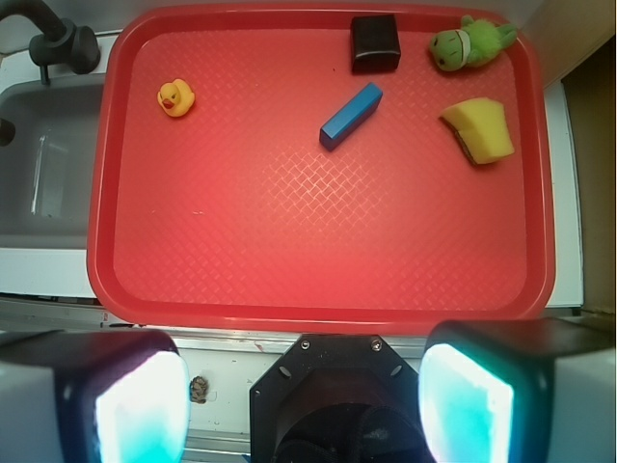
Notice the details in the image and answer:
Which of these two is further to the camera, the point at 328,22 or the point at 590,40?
the point at 328,22

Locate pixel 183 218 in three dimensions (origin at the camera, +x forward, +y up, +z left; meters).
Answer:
(0.290, 0.016, 0.100)

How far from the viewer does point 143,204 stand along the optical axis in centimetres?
29.4

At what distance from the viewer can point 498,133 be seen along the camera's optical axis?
0.836 feet

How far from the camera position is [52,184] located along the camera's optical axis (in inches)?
12.20

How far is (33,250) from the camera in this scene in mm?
300

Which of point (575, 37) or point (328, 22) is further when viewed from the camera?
point (328, 22)

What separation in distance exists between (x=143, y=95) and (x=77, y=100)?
0.259ft

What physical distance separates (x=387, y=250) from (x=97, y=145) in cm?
28.3

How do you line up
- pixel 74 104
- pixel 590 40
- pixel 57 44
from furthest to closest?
pixel 74 104, pixel 57 44, pixel 590 40

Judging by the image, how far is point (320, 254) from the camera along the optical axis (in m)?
0.281

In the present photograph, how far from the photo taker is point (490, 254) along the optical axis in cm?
27.5

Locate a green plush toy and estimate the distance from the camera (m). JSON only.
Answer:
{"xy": [469, 43], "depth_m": 0.263}

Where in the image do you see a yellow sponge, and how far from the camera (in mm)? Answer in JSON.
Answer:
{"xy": [479, 129], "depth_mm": 257}

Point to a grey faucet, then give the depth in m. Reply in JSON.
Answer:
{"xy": [53, 38], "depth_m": 0.274}

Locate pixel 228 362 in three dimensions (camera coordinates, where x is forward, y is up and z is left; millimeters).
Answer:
(286, -114, 58)

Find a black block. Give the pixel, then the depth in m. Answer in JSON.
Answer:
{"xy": [375, 41], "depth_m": 0.275}

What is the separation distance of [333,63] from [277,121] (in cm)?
7.9

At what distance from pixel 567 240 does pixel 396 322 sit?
0.185m

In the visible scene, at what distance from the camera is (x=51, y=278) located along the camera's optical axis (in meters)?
0.296

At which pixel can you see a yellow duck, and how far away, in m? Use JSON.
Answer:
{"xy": [176, 96], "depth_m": 0.282}

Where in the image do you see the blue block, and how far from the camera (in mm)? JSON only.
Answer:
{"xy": [350, 116], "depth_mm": 262}

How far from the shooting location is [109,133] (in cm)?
29.1
